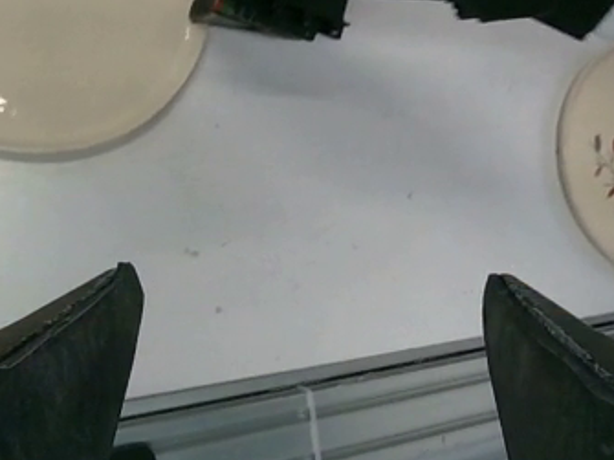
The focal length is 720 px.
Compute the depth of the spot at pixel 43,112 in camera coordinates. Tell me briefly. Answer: Maybe 42.2 centimeters.
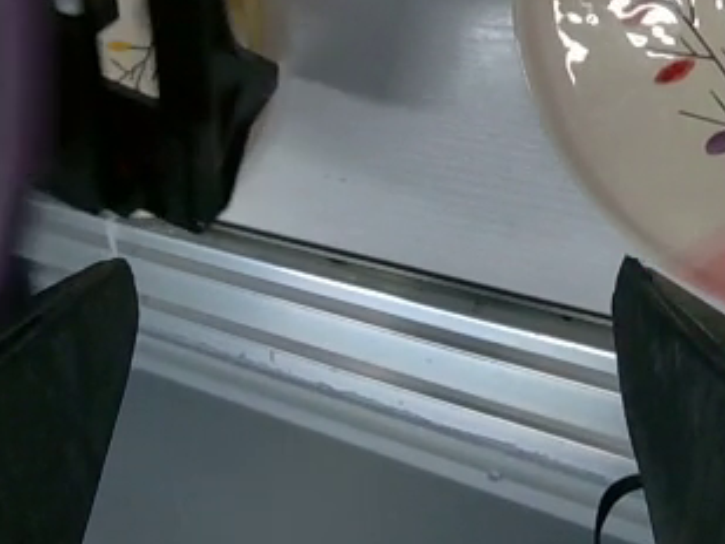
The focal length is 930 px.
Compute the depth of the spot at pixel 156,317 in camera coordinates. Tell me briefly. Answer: Maybe 50.0 centimeters.
